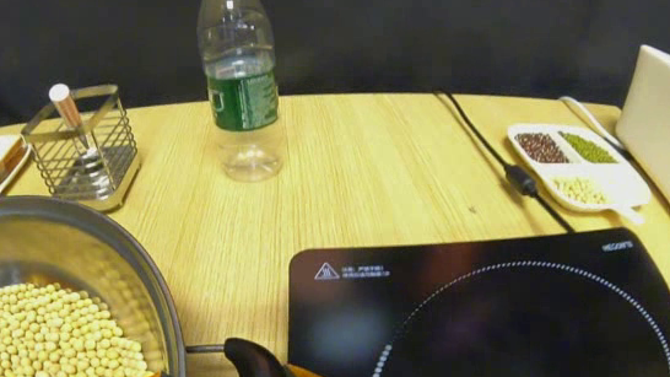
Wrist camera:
What depth does the camera see the surface at (x=16, y=254) at?
a: 0.612 m
b: 0.198 m
c: 0.113 m
d: 0.348 m
b

What depth does the camera see the surface at (x=227, y=33) at?
a: 0.618 m
b: 0.420 m
c: 0.909 m
d: 0.285 m
d

What depth does the camera see the surface at (x=274, y=340) at?
a: 0.226 m
b: 0.355 m
a

What depth does the camera see the surface at (x=490, y=86) at?
a: 0.638 m
b: 1.277 m
c: 5.114 m
d: 2.556 m
a

What depth does the camera see the surface at (x=135, y=4) at?
a: 0.722 m
b: 0.473 m
b

What depth does the camera see the surface at (x=95, y=92) at?
a: 0.327 m
b: 0.711 m
a

